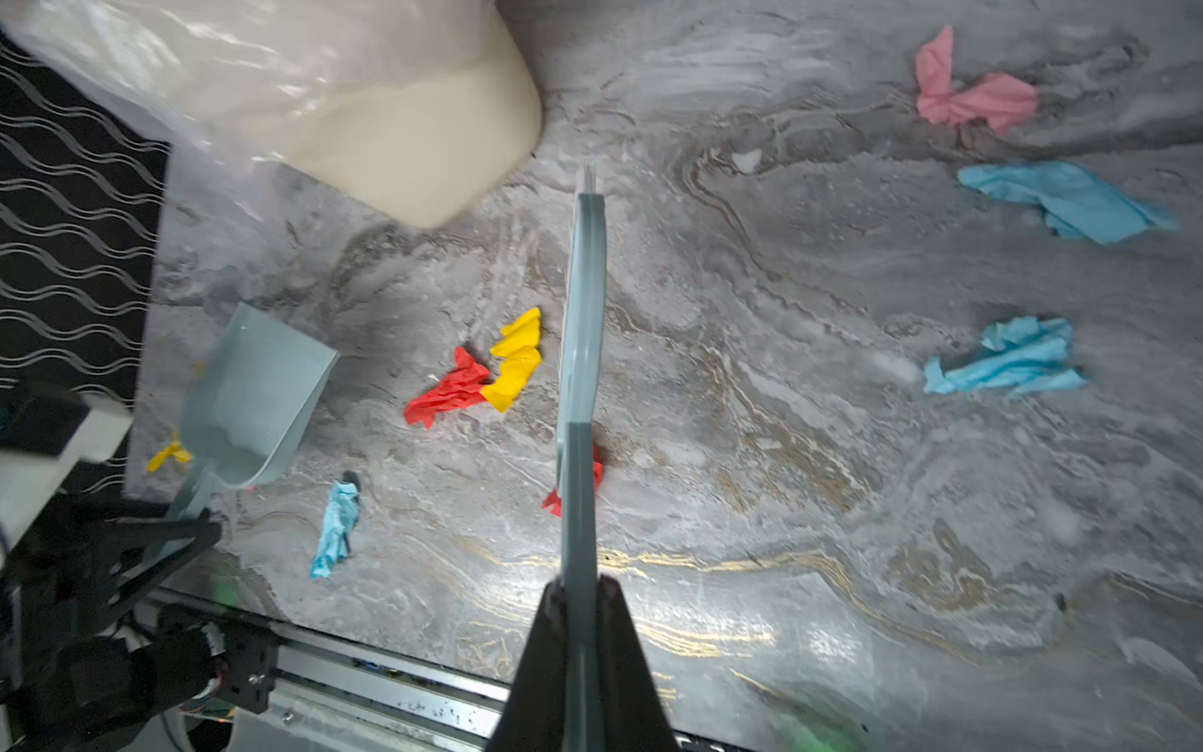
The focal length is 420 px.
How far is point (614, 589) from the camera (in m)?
0.09
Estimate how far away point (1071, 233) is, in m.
0.25
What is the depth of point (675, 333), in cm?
33.4
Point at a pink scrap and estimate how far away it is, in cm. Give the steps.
Position in the image: (1004, 100)
Edges: (915, 56), (1012, 127)
Size in pixels = √((1012 - 915)² + (127 - 56)²) = 120 px
Real size ≈ 7.4 cm
Depth = focal length × real size / size in pixels = 420 × 7.4 / 120 = 25.9 cm
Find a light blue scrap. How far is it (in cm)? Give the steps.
Position in the image: (1025, 353)
Edges: (997, 323), (1005, 387)
Size in pixels = √((1005 - 997)² + (387 - 323)²) = 64 px
Real size ≈ 3.6 cm
Depth = focal length × real size / size in pixels = 420 × 3.6 / 64 = 23.6 cm
